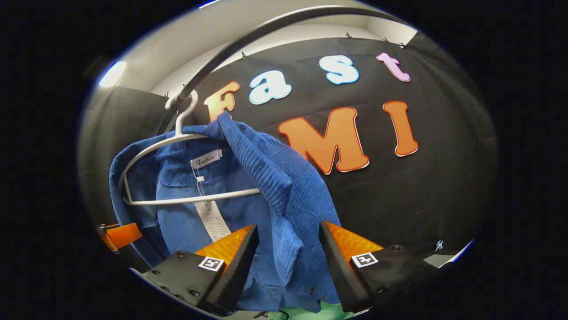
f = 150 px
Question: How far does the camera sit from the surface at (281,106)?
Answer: 65.6 cm.

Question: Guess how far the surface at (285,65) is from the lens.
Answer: 65.8 cm.

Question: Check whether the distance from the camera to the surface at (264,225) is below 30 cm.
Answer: Yep.

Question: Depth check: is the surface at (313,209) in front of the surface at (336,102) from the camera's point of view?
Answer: Yep.

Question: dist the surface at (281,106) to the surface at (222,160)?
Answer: 57.3 cm.

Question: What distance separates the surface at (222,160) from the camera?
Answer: 18.3 cm.

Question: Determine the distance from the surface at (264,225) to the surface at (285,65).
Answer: 89.8 cm.

